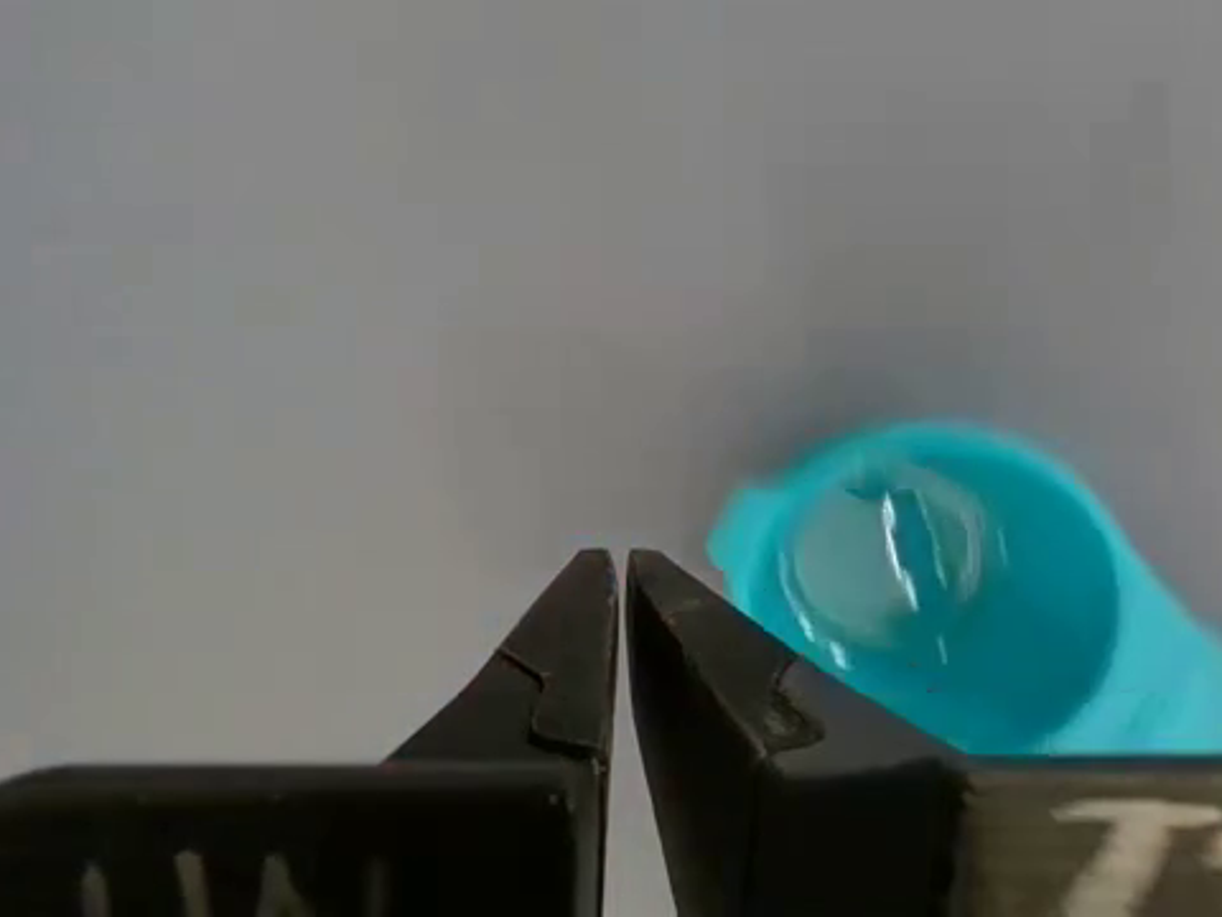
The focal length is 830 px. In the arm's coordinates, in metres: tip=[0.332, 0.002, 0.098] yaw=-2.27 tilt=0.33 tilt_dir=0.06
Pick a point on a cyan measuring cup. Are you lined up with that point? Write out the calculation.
Cyan measuring cup: pixel (930, 559)
Spot straight below the gripper: (690, 484)
Gap right in the picture ≈ 0.056 m
Gap up in the picture ≈ -0.015 m
Picture right, in the arm's axes = (cos(yaw), sin(yaw)) = (cos(-2.27), sin(-2.27)) = (-0.644, -0.765)
Picture up, in the arm's axes = (-sin(yaw), cos(yaw)) = (0.765, -0.644)
Move = gap right · picture right + gap up · picture up = 0.056 · (-0.644, -0.765) + (-0.015) · (0.765, -0.644) = (-0.048, -0.033) m
Target = tip + move = (0.332, 0.002) + (-0.048, -0.033) = (0.284, -0.031) m
Length of the move = √((-0.048)² + (-0.033)²) = 0.058 m
Lined up (within 0.02 m)? 0.058 ≥ 0.02, so no
